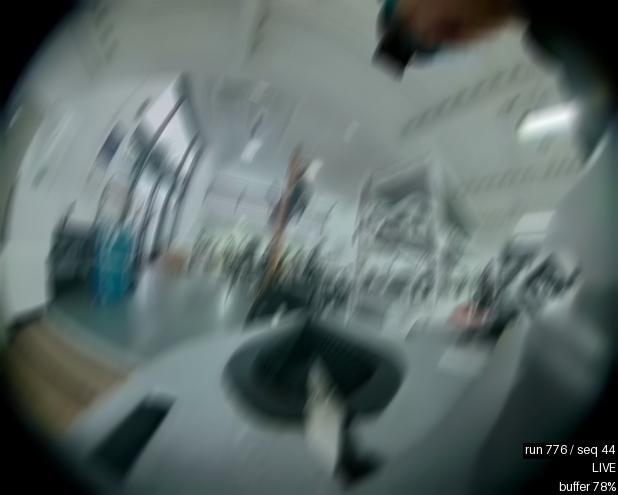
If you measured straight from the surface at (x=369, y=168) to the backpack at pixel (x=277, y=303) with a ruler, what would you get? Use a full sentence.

The distance separating the surface at (x=369, y=168) and the backpack at pixel (x=277, y=303) is roughly 5.88 m.

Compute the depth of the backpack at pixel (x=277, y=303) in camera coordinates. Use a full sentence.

The backpack at pixel (x=277, y=303) has a depth from the camera of 0.50 m.

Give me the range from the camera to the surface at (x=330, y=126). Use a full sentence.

The picture puts the surface at (x=330, y=126) at a depth of 3.55 m.

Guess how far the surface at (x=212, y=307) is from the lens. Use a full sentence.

In camera coordinates, the surface at (x=212, y=307) has a depth of 1.87 m.

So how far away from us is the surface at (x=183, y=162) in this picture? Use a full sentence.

Seen from the camera, the surface at (x=183, y=162) lies at a depth of 3.35 m.

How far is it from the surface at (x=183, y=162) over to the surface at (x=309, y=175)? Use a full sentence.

The direct distance between the surface at (x=183, y=162) and the surface at (x=309, y=175) works out to 4.77 m.

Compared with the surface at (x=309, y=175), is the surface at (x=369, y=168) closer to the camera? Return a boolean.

true

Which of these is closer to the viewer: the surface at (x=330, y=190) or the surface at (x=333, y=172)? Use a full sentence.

Comparing the surface at (x=330, y=190) with the surface at (x=333, y=172), the nearer to the camera is the surface at (x=333, y=172).

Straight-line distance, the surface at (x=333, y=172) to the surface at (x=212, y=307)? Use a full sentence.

The surface at (x=333, y=172) and the surface at (x=212, y=307) sit about 6.02 m from each other.

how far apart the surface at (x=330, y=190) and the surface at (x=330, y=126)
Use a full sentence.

In the real scene, the surface at (x=330, y=190) and the surface at (x=330, y=126) are separated by 3.24 m, point to point.

